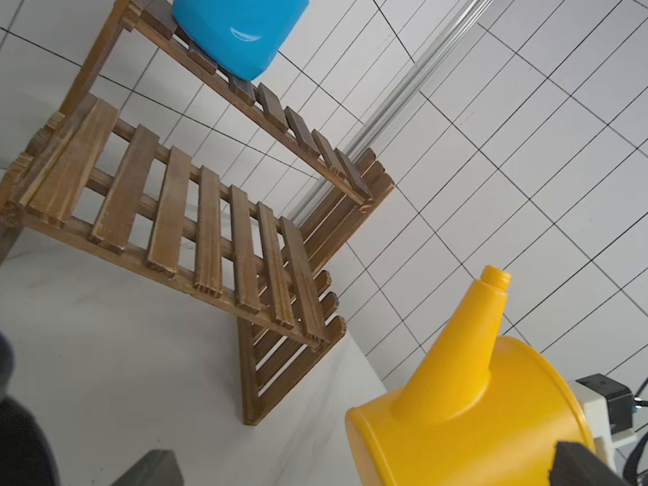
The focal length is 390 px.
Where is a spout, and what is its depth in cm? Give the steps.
Position in the image: (447, 383)
Edges: (422, 421), (506, 294)
Size in the image = sqrt((506 - 422)^2 + (421 - 294)^2) = 152 px
Physical size: about 6.9 cm
Distance from the camera = focal length * physical size / size in the image = 390 * 6.9 / 152 = 17.7 cm
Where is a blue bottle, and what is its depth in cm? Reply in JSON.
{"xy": [240, 0], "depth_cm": 32.0}
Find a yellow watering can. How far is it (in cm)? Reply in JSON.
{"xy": [451, 441], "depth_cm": 17.7}
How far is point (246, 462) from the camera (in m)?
0.42
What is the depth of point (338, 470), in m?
0.51
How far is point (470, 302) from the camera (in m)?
0.19
